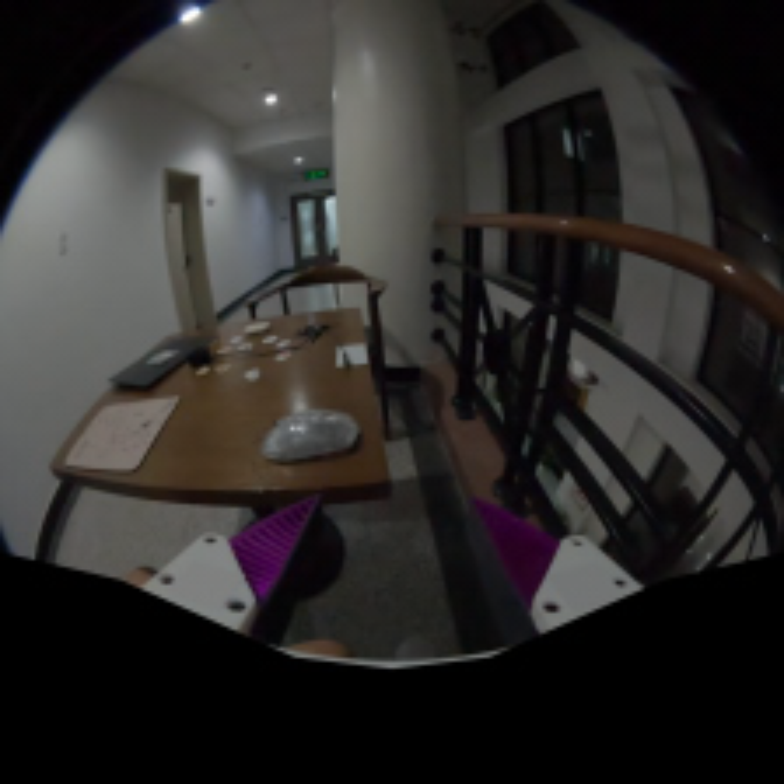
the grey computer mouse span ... 0.123 m.
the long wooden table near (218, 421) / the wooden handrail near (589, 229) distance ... 0.690 m.
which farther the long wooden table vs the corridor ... The corridor.
